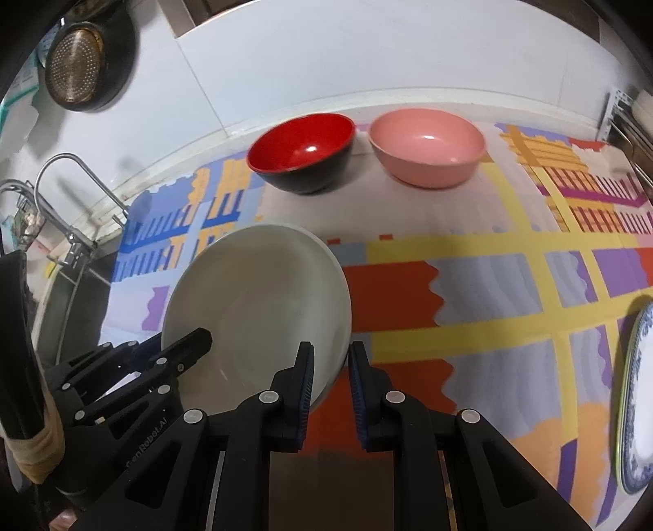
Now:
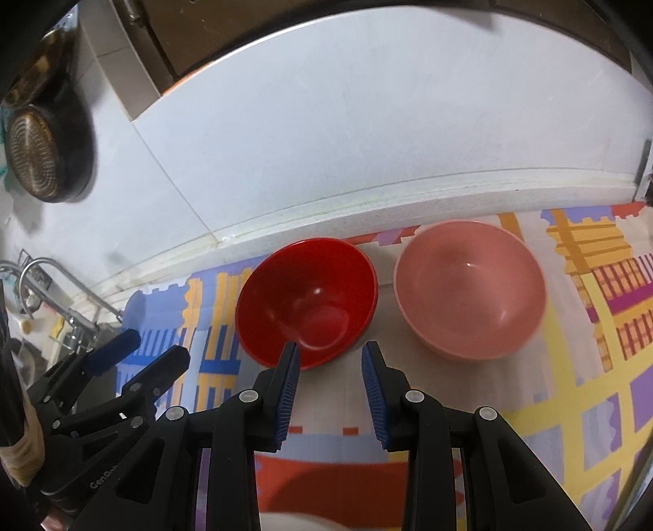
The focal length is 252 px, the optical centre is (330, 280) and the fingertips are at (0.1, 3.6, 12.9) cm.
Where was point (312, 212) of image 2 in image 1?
[309, 109]
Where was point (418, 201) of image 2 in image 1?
[391, 103]
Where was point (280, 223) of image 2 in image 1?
[282, 118]
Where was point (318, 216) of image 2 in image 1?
[313, 112]
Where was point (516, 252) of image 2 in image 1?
[463, 127]
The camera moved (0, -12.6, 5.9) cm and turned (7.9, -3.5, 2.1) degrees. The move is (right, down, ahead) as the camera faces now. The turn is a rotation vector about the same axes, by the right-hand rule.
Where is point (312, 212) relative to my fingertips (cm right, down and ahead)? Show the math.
In image 1: (309, 109)
Lens distortion: too large to triangulate
Depth ≈ 27.6 cm
Right of the camera ≈ -2.0 cm
Down from the camera ≈ -7.7 cm
From the fingertips = (right, down, depth) - fingertips = (-2.0, -7.7, 27.6) - (0.1, 3.6, 12.9) = (-2.1, -11.3, 14.7) cm
Between the fingers? no
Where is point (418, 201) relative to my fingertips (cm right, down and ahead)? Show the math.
In image 1: (391, 103)
Lens distortion: too large to triangulate
Depth ≈ 24.7 cm
Right of the camera ≈ 9.4 cm
Down from the camera ≈ -8.4 cm
From the fingertips = (right, down, depth) - fingertips = (9.4, -8.4, 24.7) - (0.1, 3.6, 12.9) = (9.3, -12.0, 11.8) cm
Between the fingers? no
